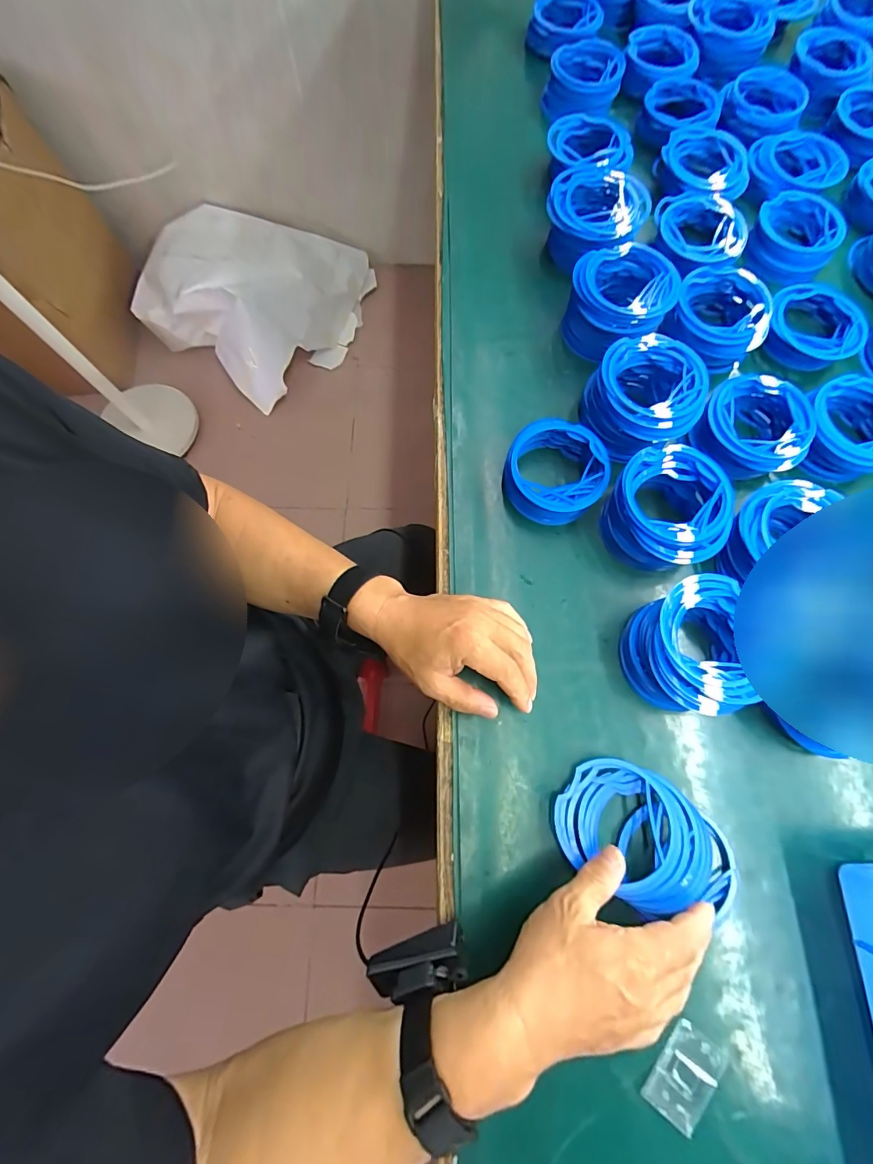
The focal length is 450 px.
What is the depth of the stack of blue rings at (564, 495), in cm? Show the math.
Edge pixels: (502, 472), (610, 471)
Actual size ≈ 10.8 cm
Apparent size = √((610 - 502)² + (472 - 471)²) = 108 px
Depth = focal length · actual size / apparent size = 450 · 10.8 / 108 = 45.0 cm
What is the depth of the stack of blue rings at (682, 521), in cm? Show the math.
Edge pixels: (603, 508), (734, 507)
Actual size ≈ 12.5 cm
Apparent size = √((734 - 603)² + (508 - 507)²) = 131 px
Depth = focal length · actual size / apparent size = 450 · 12.5 / 131 = 42.9 cm
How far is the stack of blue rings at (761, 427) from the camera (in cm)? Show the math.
Edge pixels: (693, 429), (815, 429)
Actual size ≈ 12.7 cm
Apparent size = 815 - 693 = 122 px
Depth = focal length · actual size / apparent size = 450 · 12.7 / 122 = 46.8 cm
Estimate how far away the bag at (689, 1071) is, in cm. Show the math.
Edge pixels: (708, 1037), (664, 1119)
Actual size ≈ 6.7 cm
Apparent size = √((708 - 664)² + (1119 - 1037)²) = 93 px
Depth = focal length · actual size / apparent size = 450 · 6.7 / 93 = 32.4 cm
